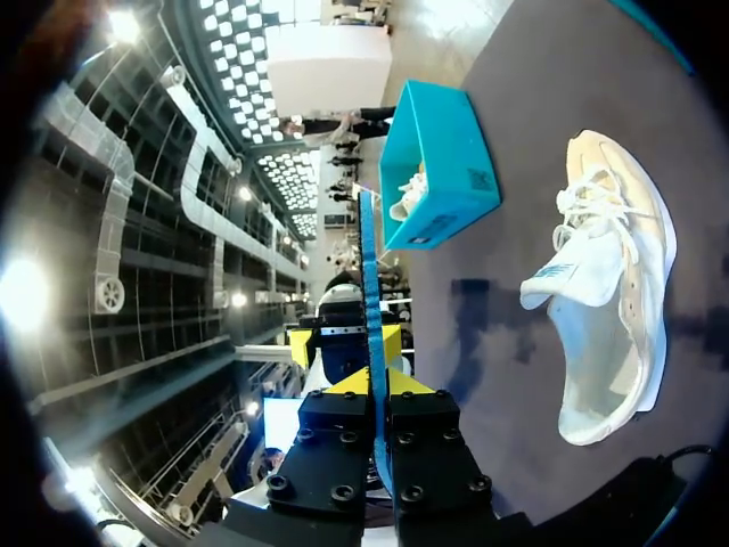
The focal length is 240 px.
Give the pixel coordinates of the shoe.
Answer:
(609, 286)

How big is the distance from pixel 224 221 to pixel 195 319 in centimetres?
280.0

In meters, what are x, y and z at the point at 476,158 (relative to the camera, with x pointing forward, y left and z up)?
(0.364, -0.172, 0.216)

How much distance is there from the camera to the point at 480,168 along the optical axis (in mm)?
363

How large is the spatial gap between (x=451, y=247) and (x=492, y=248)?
17.2cm

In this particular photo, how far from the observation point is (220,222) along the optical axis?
533.4 centimetres

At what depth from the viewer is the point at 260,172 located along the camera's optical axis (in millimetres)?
6811

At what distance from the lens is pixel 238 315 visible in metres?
6.319

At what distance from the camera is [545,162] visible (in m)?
0.248

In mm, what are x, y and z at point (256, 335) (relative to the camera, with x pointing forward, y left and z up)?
(7013, 4066, -1826)

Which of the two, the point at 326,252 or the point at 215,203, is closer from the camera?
the point at 215,203

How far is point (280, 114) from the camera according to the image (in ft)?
14.736

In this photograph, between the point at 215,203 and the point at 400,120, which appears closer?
the point at 400,120

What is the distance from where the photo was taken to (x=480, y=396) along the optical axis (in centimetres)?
43.7

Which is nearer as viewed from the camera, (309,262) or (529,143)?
(529,143)

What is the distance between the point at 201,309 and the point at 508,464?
22.477 ft

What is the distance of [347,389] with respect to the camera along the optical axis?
9.2 centimetres

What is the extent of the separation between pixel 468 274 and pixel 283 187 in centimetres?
804.0
